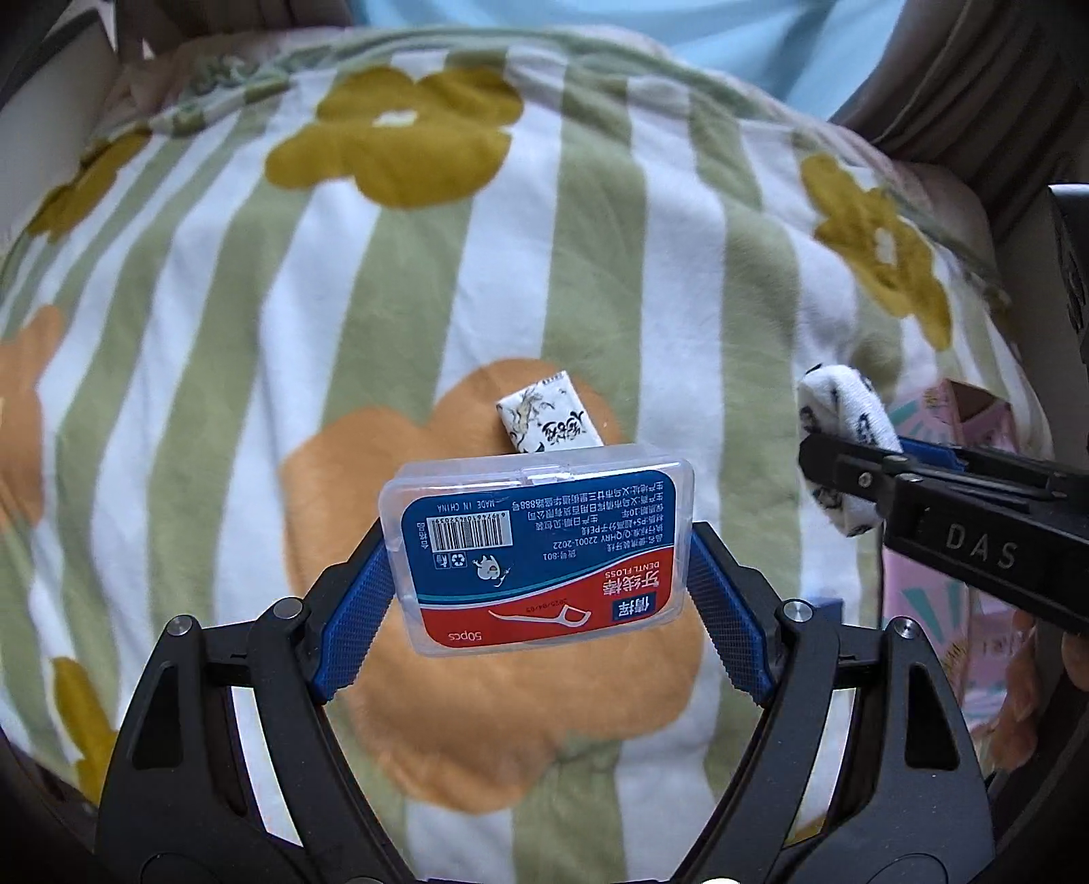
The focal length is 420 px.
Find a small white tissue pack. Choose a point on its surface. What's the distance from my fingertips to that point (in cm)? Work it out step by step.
Where the fingertips would meet: pixel (542, 535), depth ≈ 13.1 cm
Small white tissue pack: pixel (548, 415), depth ≈ 24.6 cm
Ahead = object depth - fingertip depth = 24.6 - 13.1 = 11.5 cm
Right of the fingertips ≈ 0.4 cm
Down from the fingertips ≈ -4.1 cm
Total distance = √(ahead² + right² + down²) = √(11.5² + 0.4² + (-4.1)²) = 12.2 cm
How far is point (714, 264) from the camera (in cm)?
30.2
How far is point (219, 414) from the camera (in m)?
0.22
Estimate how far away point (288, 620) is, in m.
0.07
